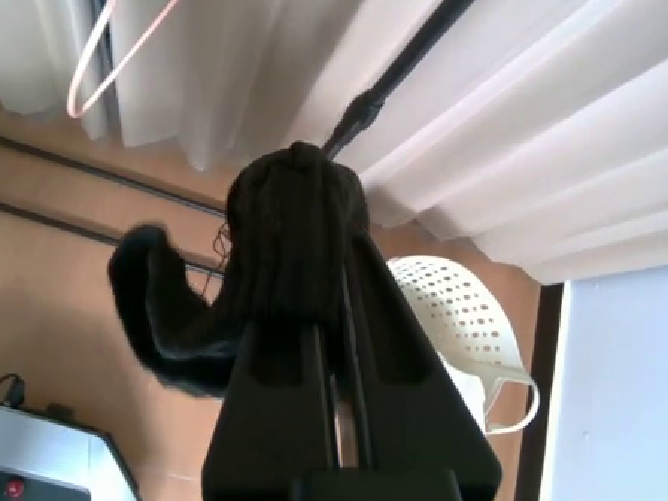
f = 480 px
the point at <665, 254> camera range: 122.7 centimetres
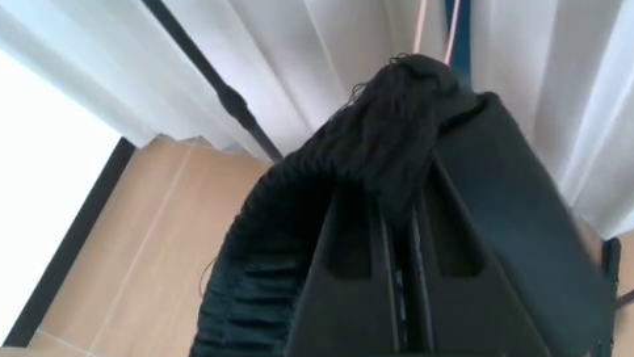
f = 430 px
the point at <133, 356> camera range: 144.6 centimetres
